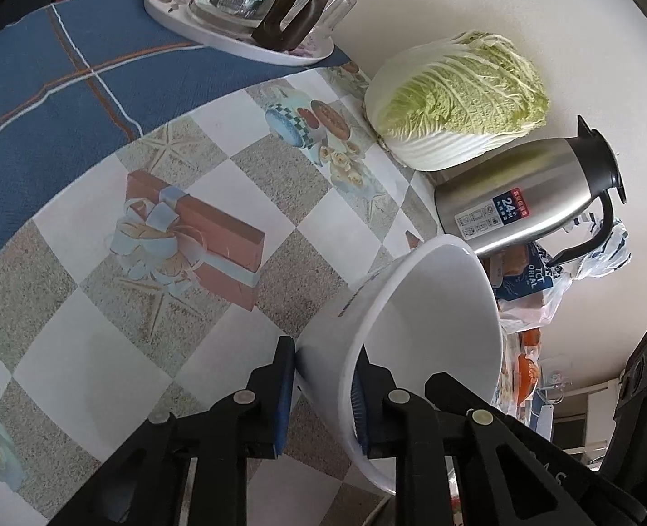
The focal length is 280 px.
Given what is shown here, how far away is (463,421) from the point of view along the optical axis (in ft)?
0.22

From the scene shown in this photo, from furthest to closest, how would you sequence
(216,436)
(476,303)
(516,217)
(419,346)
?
(516,217) → (419,346) → (476,303) → (216,436)

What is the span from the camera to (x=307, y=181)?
0.686 feet

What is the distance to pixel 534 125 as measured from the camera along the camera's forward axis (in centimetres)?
19.7

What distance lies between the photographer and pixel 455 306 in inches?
5.79

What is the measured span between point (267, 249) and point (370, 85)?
224 mm

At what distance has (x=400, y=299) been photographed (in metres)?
0.16

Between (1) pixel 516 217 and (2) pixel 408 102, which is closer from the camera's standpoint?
(2) pixel 408 102

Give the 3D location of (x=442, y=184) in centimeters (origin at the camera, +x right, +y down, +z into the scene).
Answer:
(17.2, -11.5, 36.6)

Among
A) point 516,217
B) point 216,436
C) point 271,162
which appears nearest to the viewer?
point 216,436

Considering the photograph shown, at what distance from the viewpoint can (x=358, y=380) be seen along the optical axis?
88 mm

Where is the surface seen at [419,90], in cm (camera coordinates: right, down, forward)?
(9.1, -16.4, 21.5)

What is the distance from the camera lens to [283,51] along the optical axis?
0.23 meters

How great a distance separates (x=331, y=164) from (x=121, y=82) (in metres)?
0.19

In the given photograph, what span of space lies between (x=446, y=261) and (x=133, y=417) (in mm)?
174

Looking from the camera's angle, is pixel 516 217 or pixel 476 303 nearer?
pixel 476 303

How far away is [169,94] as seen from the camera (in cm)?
15.2

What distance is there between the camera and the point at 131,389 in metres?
0.10

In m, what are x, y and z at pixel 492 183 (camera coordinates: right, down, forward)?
(0.208, -0.099, 0.289)

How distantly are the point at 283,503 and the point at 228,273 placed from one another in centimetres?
14.4

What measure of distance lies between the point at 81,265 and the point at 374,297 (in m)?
0.14

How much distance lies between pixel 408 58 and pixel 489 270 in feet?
1.11

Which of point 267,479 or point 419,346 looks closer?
point 267,479
